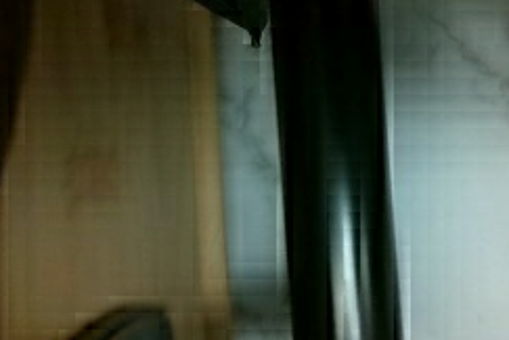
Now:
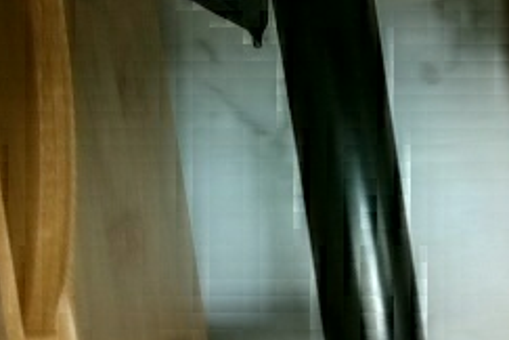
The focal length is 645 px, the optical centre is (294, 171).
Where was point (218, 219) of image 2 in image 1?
[434, 170]
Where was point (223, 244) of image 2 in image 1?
[437, 198]
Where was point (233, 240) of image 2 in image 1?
[449, 194]
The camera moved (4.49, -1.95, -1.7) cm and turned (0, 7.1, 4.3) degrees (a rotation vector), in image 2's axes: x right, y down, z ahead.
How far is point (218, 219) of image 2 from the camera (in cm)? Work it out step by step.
In image 1: (434, 170)
Lens distortion: small
Corrected for the turn = (434, 170) rotated by (0, -7.1, -4.3) degrees = (352, 163)
Parallax in x = 352 - 218 = 134 px
Pixels from centre = 352 - 294 = 58 px
Depth = (focal length * move right - pixels from centre * move ahead) / parallax = (645 * 4.49 - 58 * (-1.7)) / 134 = (2896.05 - (-98.6)) / 134 = 2994.65 / 134 = 22.3 cm
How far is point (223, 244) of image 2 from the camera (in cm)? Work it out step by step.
In image 1: (437, 198)
Lens distortion: small
Corrected for the turn = (437, 198) rotated by (0, -7.1, -4.3) degrees = (357, 190)
Parallax in x = 357 - 223 = 134 px
Pixels from centre = 357 - 294 = 63 px
Depth = (focal length * move right - pixels from centre * move ahead) / parallax = (645 * 4.49 - 63 * (-1.7)) / 134 = (2896.05 - (-107.1)) / 134 = 3003.15 / 134 = 22.4 cm
